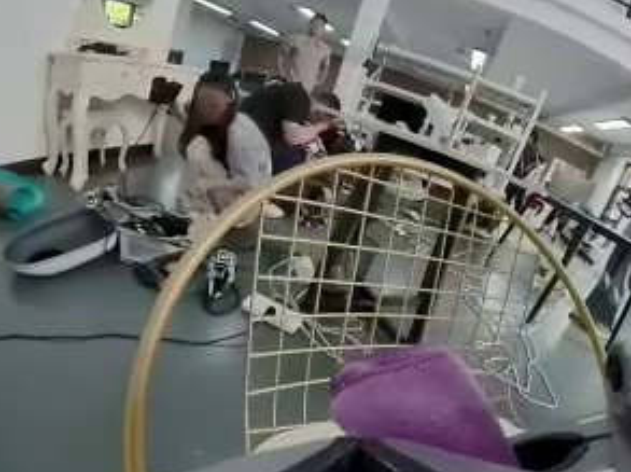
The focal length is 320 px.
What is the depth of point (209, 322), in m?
1.03
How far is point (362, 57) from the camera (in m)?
3.13
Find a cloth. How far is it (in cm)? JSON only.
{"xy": [421, 404], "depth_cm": 15.1}
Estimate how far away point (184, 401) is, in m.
0.76
